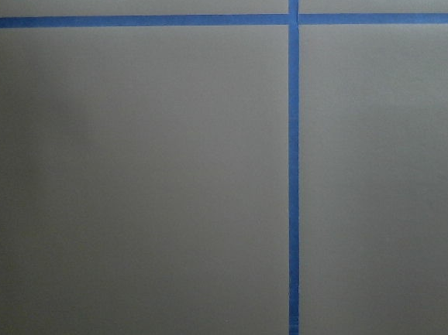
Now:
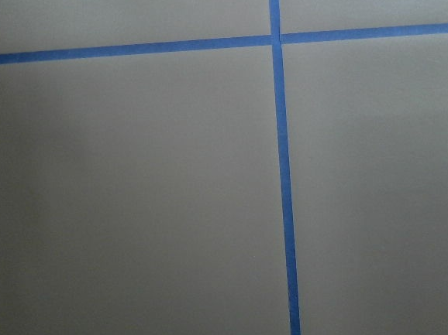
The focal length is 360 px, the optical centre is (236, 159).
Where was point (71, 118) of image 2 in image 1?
[76, 90]
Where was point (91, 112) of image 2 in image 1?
[97, 84]
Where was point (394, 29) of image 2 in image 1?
[416, 15]
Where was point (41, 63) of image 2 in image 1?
[46, 29]
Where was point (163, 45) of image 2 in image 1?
[175, 18]
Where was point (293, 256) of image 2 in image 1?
[296, 243]
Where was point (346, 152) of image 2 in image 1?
[357, 141]
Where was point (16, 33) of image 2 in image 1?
out of view
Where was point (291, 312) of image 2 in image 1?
[291, 298]
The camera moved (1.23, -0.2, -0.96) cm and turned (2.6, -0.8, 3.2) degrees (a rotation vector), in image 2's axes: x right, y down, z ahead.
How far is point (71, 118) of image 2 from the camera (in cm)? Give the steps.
Match in image 1: (76, 90)
Lens distortion: small
With the camera's turn undone = (76, 90) rotated by (-2.6, 0.8, -3.2) degrees = (80, 116)
Parallax in x = 80 - 71 = 9 px, too small to triangulate
Depth by eye: about 35.2 cm
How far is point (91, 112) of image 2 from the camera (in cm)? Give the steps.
Match in image 1: (97, 84)
Lens distortion: small
With the camera's turn undone = (97, 84) rotated by (-2.6, 0.8, -3.2) degrees = (100, 109)
Parallax in x = 100 - 91 = 9 px, too small to triangulate
Depth by eye: about 35.2 cm
